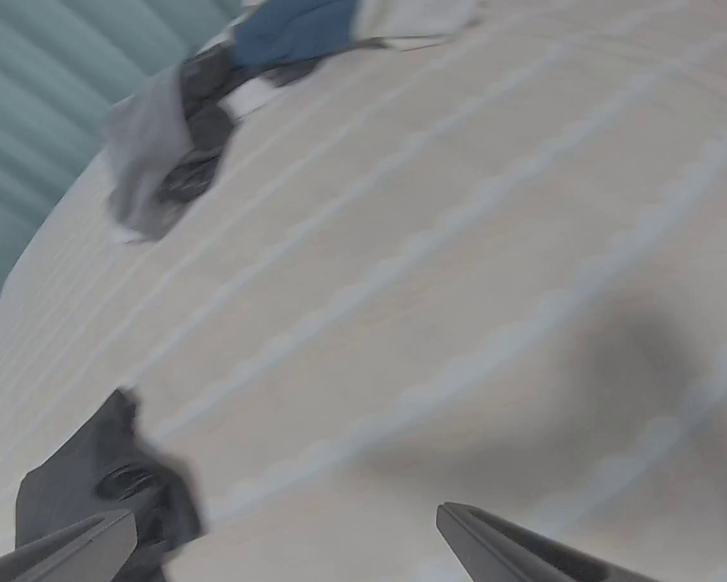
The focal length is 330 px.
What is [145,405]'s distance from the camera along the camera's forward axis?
8.97 inches

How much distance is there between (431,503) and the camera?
134 millimetres

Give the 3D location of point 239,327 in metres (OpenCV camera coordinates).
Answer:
(-0.090, 0.025, 0.230)

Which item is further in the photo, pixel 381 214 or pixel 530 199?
pixel 381 214

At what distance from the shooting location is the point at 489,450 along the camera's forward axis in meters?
0.139

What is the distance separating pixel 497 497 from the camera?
0.127 metres

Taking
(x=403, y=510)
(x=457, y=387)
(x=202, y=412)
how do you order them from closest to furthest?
(x=403, y=510) < (x=457, y=387) < (x=202, y=412)

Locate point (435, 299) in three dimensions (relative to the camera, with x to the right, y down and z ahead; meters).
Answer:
(0.040, 0.004, 0.185)

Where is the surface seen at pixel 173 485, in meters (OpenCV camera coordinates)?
(-0.125, 0.132, 0.174)

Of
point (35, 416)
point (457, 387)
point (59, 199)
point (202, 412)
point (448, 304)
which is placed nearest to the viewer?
point (457, 387)

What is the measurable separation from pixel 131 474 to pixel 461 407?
0.238m

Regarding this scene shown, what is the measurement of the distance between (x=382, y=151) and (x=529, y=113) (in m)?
0.113

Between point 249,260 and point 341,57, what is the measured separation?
302 millimetres

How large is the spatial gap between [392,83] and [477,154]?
0.470 feet

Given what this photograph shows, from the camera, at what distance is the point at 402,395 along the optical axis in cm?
16.5

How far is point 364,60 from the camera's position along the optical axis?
0.355 metres

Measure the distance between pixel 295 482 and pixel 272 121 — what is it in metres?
0.377

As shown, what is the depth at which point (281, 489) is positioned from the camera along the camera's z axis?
0.519 feet

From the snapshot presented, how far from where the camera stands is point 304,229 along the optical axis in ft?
0.827

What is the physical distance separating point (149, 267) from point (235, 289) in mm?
160

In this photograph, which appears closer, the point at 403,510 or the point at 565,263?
the point at 403,510

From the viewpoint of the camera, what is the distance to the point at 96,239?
46.9 centimetres

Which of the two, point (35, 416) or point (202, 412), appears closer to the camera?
point (202, 412)
